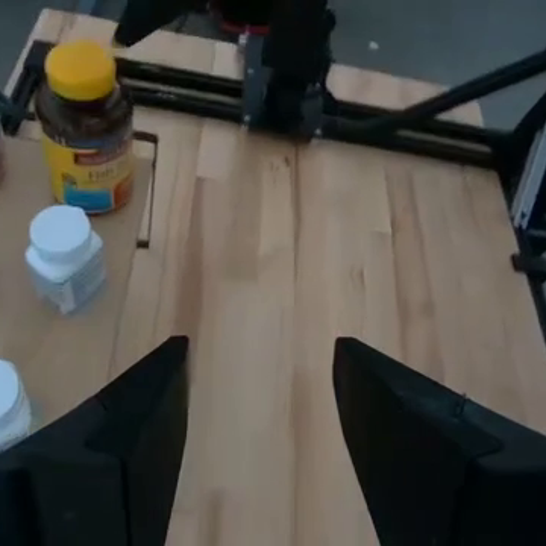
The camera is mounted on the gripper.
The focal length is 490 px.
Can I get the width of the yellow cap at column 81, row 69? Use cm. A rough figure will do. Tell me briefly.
Best guess: 5 cm.
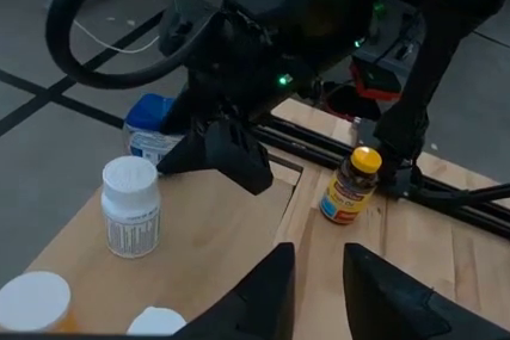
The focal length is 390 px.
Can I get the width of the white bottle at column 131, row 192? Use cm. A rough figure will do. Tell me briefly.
Best guess: 5 cm.
